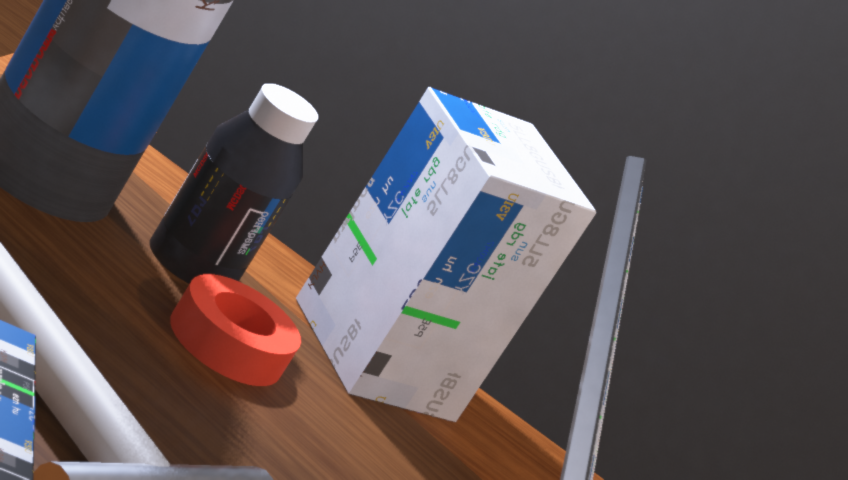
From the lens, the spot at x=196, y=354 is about one hundred sixteen centimetres away.
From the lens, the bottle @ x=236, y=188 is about one hundred twenty centimetres away.
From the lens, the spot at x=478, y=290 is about one hundred twenty-one centimetres away.
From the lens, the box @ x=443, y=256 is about one hundred nineteen centimetres away.
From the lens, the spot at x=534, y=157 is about one hundred twenty-two centimetres away.
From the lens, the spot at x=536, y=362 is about one hundred fifty-five centimetres away.
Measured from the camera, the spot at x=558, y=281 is one hundred fifty-four centimetres away.
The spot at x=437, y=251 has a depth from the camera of one hundred nineteen centimetres.
